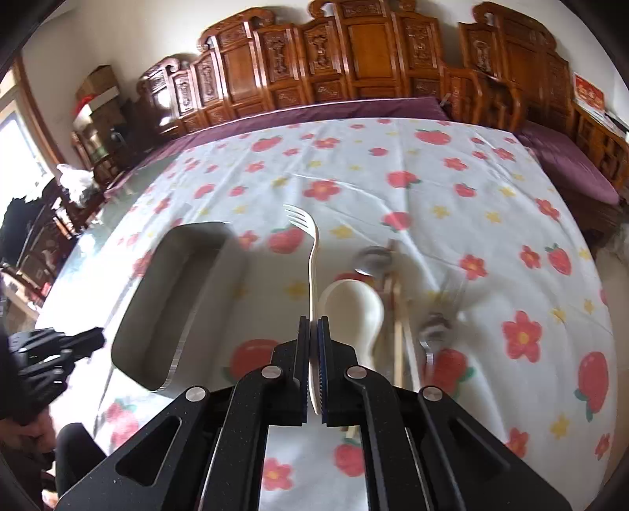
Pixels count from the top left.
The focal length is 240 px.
distance from camera to the point at x=291, y=323 in inches? 9.4in
If I'm looking through this camera, how far away is the point at x=448, y=374 in inches? 6.8in
Which sits closer to the camera, the point at x=179, y=267 or the point at x=182, y=340, in this frame? the point at x=182, y=340
Does the point at x=142, y=231 or the point at x=361, y=186 sit farther from the camera? the point at x=142, y=231
Say whether the point at x=173, y=388 is located less than 10in from the camera that shot this. yes
